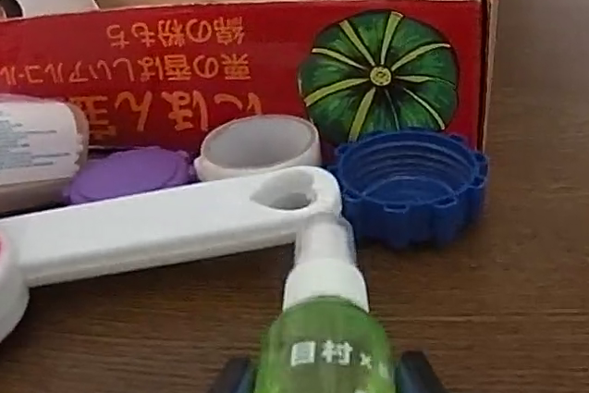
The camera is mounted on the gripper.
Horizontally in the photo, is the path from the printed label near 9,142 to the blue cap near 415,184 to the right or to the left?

right

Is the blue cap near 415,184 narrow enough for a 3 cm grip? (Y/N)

N

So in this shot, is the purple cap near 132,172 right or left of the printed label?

right

